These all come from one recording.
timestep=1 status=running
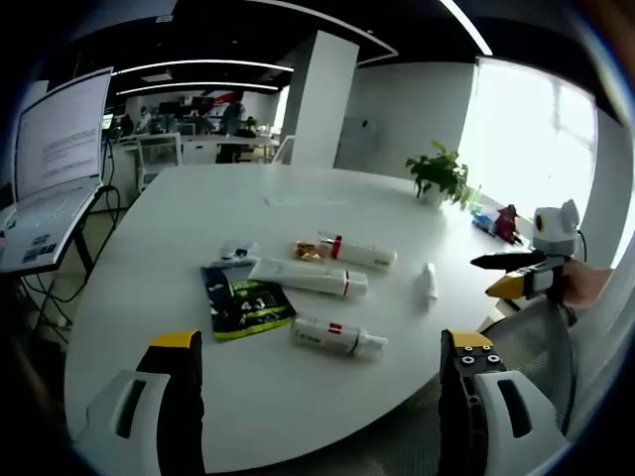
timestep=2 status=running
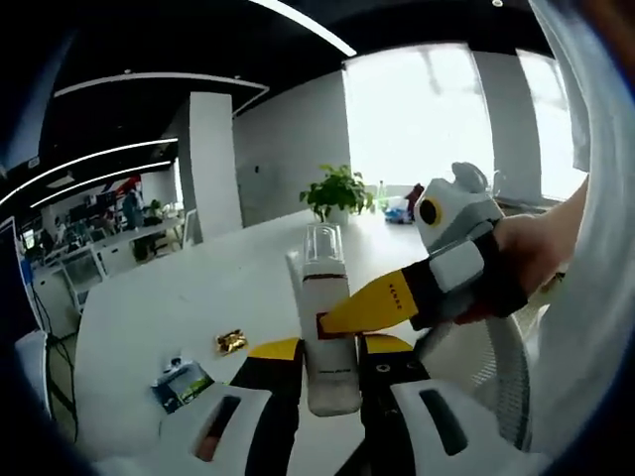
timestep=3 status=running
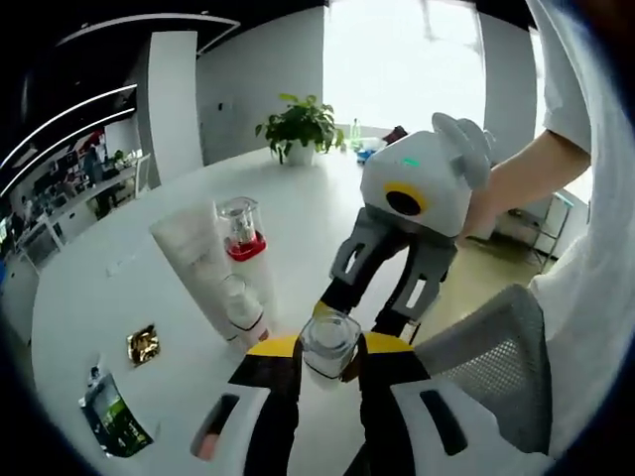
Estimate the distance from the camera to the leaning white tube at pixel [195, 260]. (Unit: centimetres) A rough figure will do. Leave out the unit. 15
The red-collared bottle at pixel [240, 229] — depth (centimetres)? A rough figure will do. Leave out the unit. 19
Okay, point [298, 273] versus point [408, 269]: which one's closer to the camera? point [408, 269]
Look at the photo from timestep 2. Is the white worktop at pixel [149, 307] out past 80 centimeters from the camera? no
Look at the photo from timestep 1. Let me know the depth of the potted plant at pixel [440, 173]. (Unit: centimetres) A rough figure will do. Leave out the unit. 93
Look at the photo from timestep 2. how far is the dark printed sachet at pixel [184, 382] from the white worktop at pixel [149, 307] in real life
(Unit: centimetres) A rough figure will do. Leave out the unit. 36
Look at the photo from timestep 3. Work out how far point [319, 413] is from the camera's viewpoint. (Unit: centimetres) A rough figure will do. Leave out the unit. 16
